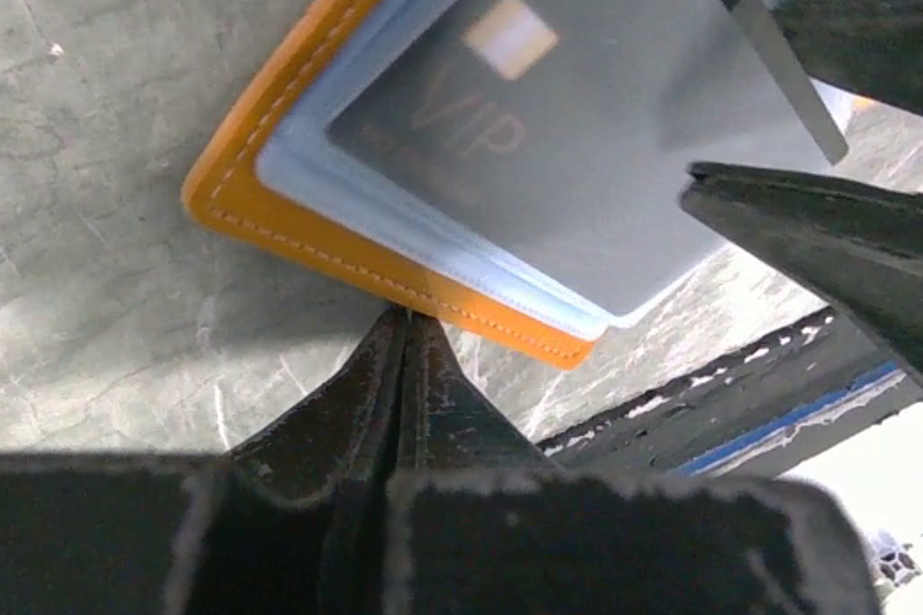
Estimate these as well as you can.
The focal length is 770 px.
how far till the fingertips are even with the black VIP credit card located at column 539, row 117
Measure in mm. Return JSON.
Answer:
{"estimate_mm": 6}
